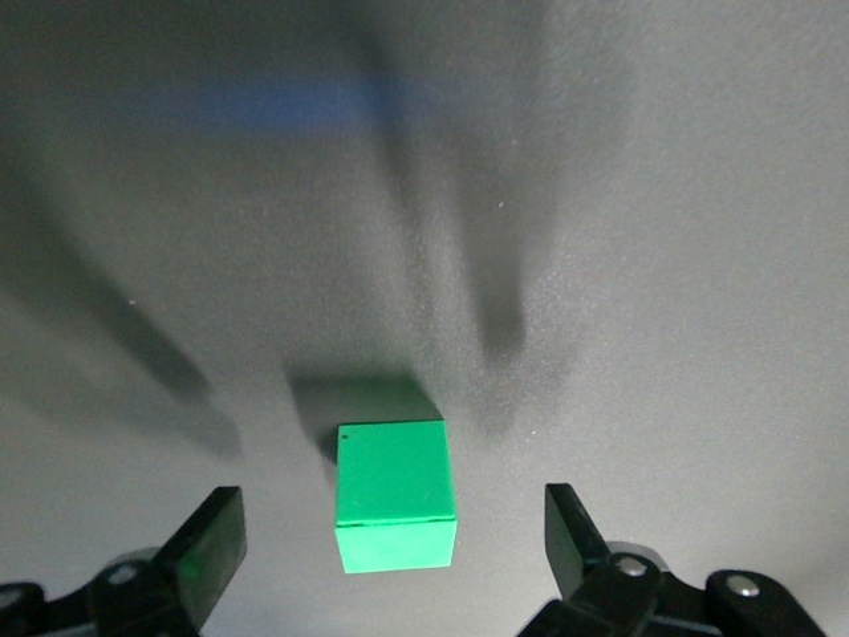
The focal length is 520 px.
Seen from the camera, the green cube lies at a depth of 6 inches.
